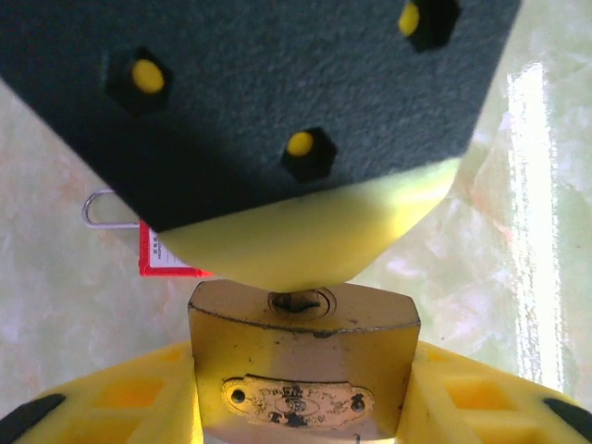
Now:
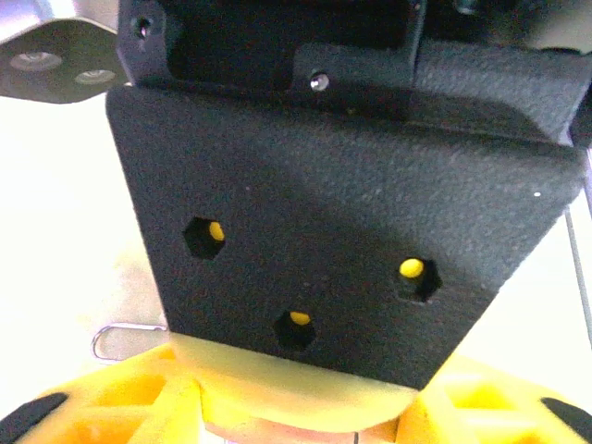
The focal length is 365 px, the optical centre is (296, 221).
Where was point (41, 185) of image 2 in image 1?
out of view
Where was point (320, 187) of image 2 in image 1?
out of view
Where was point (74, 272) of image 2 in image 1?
[49, 145]
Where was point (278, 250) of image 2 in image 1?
moved
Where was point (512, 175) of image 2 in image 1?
out of view
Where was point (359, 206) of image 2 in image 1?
out of view
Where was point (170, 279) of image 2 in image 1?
on the gripper
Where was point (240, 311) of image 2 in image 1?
on the gripper
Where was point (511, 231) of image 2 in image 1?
out of view
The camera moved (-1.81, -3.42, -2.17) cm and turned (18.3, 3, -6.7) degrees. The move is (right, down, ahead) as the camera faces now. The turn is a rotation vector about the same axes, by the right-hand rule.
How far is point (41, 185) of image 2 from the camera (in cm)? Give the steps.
Match in image 1: out of view, so can't triangulate
Depth by eye: about 33.4 cm
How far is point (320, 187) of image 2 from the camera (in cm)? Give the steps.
Match in image 1: out of view, so can't triangulate
Depth by eye: about 4.7 cm
